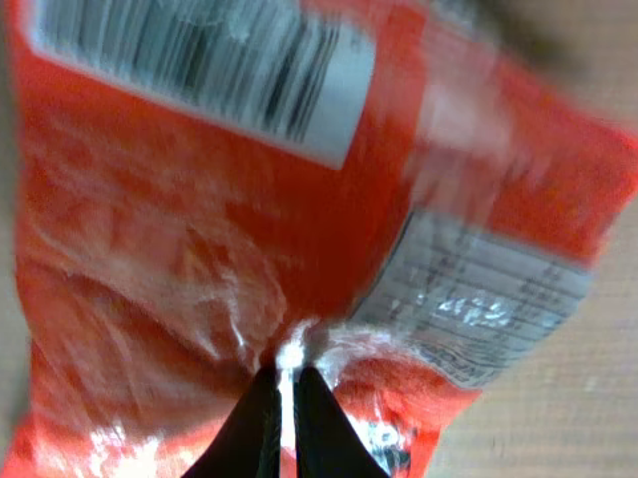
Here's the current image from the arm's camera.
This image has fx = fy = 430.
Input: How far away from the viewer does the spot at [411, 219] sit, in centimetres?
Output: 8.1
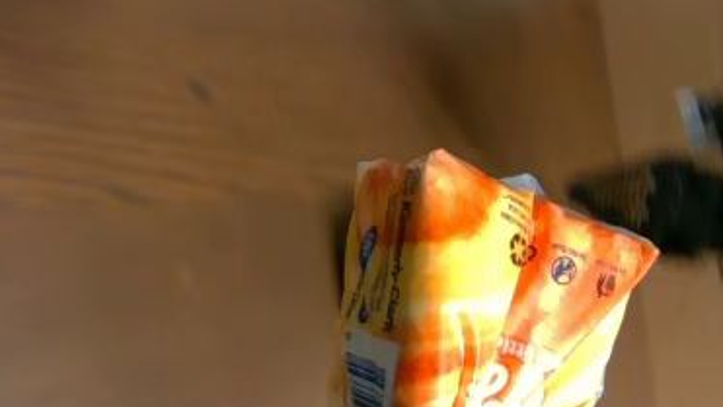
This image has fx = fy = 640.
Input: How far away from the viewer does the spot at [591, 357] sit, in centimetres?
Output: 10.7
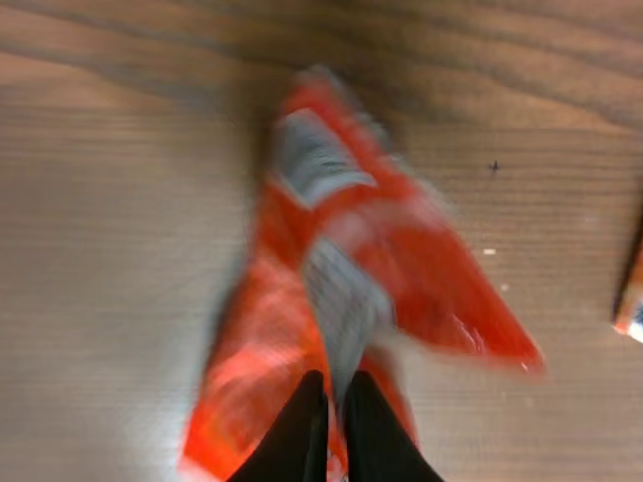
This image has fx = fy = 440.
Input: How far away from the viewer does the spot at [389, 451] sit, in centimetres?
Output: 6.1
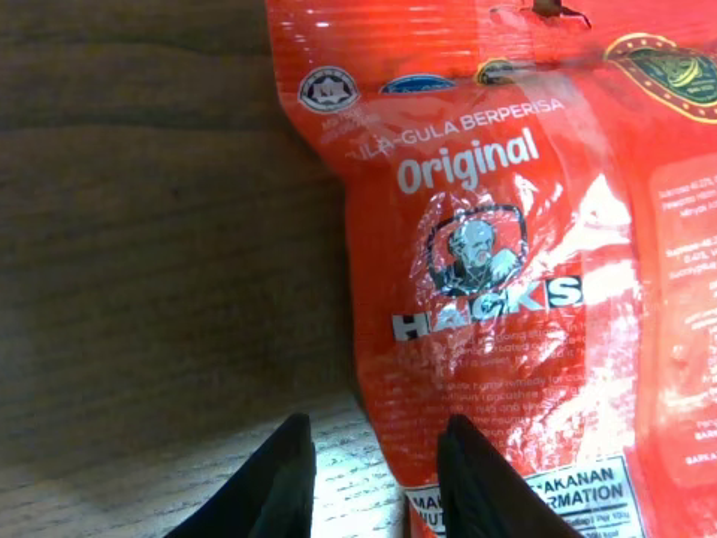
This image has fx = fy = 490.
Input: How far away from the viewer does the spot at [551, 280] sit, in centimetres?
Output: 8.5
